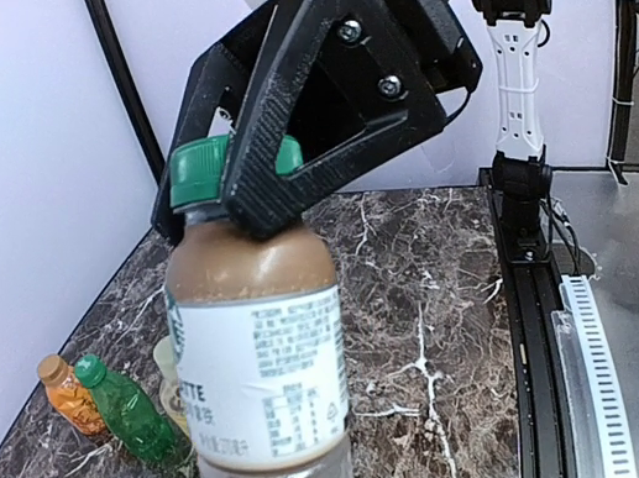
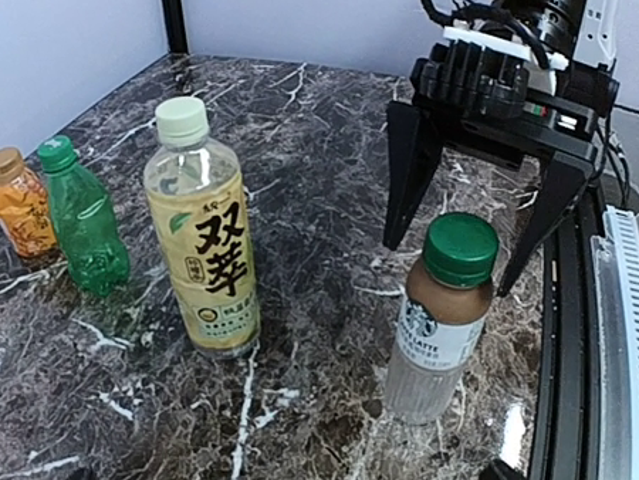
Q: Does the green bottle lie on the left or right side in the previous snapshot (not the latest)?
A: Left
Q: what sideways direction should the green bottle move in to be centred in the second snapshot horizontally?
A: Right
